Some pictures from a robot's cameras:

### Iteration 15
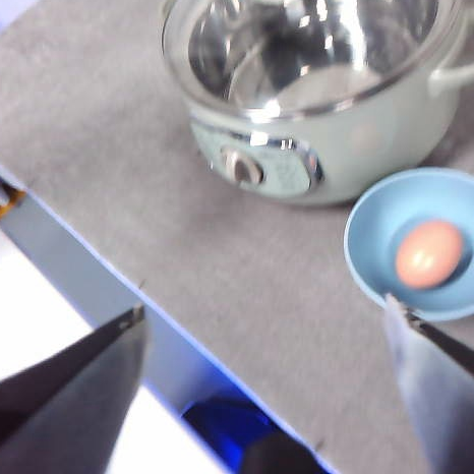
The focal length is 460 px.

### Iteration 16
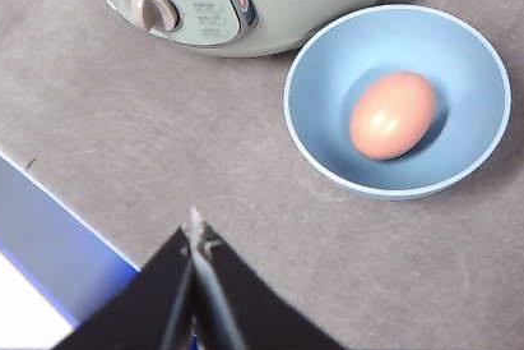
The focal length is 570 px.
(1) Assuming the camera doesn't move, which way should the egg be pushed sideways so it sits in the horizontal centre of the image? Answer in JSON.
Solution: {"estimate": "left"}
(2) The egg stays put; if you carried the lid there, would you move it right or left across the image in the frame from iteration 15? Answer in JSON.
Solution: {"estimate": "right"}
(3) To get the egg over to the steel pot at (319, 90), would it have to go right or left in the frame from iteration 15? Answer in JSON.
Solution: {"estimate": "left"}
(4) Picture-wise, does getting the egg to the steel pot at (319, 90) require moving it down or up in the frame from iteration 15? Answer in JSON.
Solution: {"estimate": "up"}
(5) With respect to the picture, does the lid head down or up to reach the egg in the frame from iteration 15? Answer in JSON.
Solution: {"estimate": "down"}
